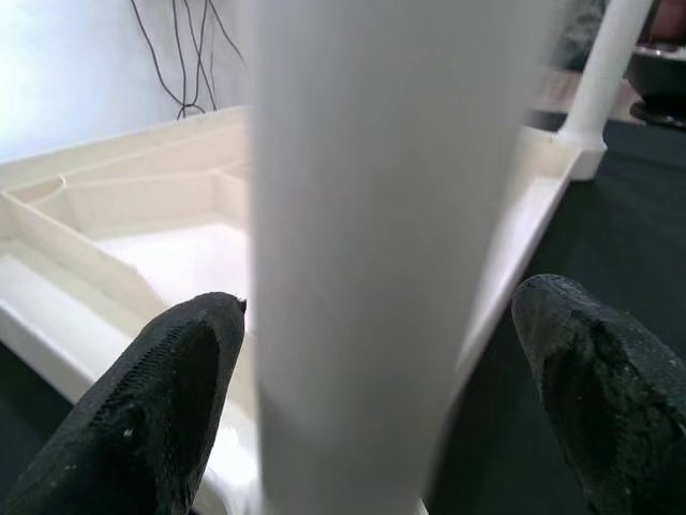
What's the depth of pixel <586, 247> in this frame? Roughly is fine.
339 mm
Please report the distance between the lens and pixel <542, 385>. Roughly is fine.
88 mm
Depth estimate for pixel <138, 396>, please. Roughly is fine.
62 mm
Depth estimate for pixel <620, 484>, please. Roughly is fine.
65 mm
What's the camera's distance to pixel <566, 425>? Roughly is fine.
78 mm
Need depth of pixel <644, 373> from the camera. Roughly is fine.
61 mm
